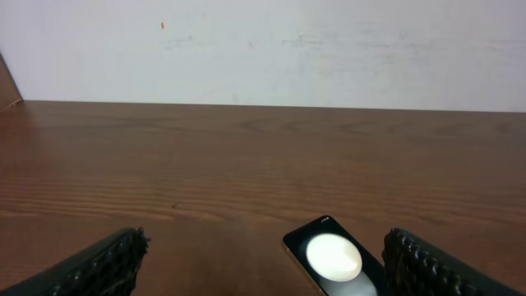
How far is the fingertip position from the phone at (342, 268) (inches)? 7.9
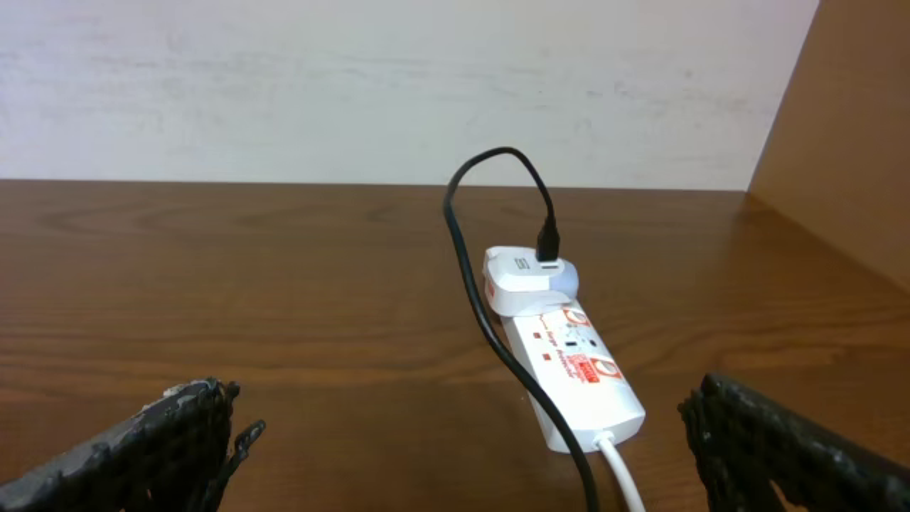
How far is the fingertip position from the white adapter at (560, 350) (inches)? 9.8
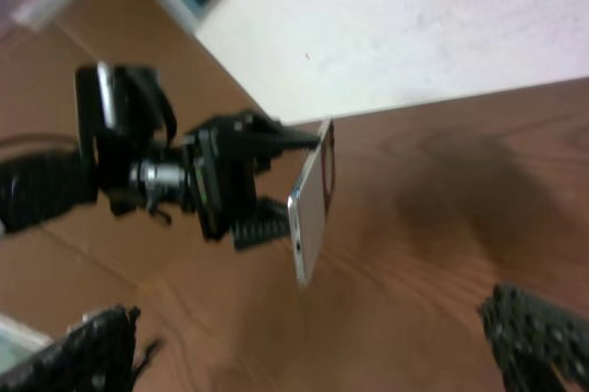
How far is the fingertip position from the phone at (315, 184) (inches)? 6.8
